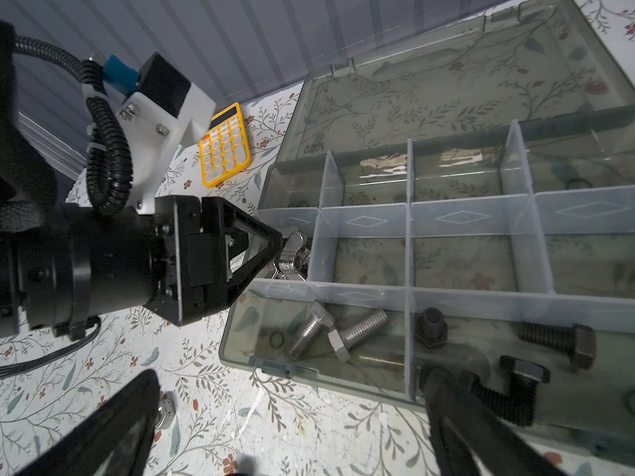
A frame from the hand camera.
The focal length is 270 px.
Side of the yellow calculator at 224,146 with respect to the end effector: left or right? Left, as far as I can tell.
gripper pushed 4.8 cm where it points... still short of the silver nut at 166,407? Yes.
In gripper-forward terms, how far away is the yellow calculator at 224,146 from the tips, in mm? The yellow calculator at 224,146 is 376 mm ahead.
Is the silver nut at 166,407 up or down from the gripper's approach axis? Move down.
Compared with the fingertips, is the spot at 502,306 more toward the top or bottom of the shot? The spot at 502,306 is closer to the top edge than the fingertips.
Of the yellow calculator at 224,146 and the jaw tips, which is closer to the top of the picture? The yellow calculator at 224,146 is nearer the top of the picture than the jaw tips.
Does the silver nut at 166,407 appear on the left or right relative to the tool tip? Pretty sure it's left.
